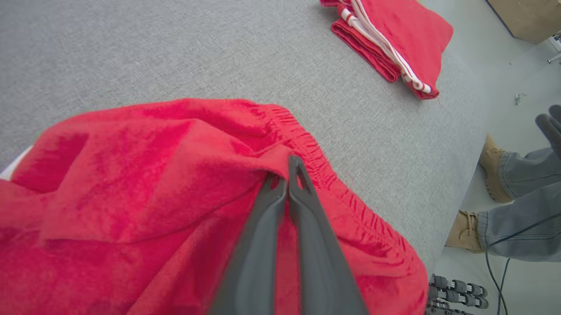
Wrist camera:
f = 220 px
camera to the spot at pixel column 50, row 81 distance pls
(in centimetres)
14.7 cm
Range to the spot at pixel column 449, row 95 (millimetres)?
299 mm
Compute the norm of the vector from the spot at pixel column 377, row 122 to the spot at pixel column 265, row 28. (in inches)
6.2 in
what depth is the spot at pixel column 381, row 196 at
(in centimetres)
19.8 cm
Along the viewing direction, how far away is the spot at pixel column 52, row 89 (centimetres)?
14.5 cm
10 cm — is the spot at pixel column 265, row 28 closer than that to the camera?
no
